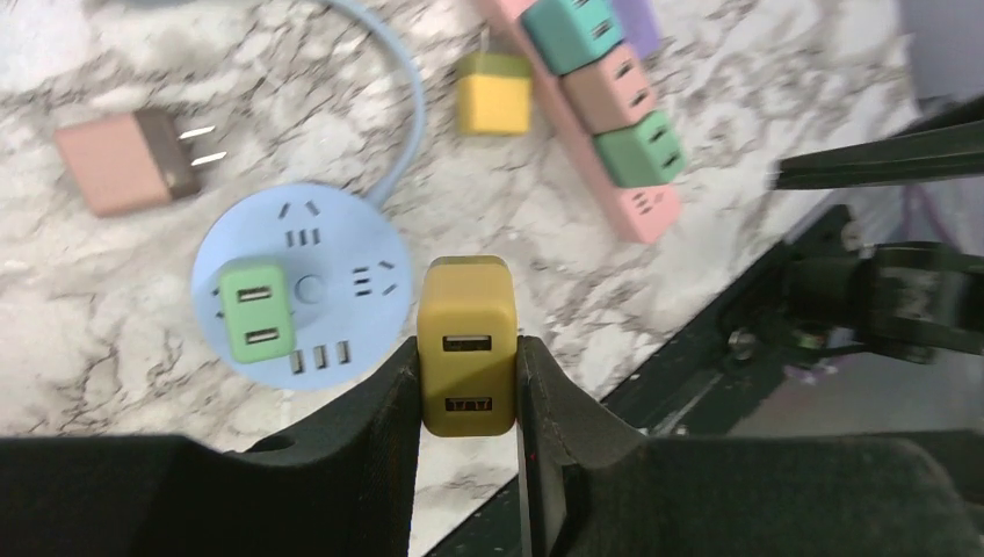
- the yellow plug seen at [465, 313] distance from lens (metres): 0.128
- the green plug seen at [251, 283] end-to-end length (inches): 1.6
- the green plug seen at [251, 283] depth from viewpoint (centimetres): 20.4
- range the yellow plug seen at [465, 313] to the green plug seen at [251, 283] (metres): 0.120
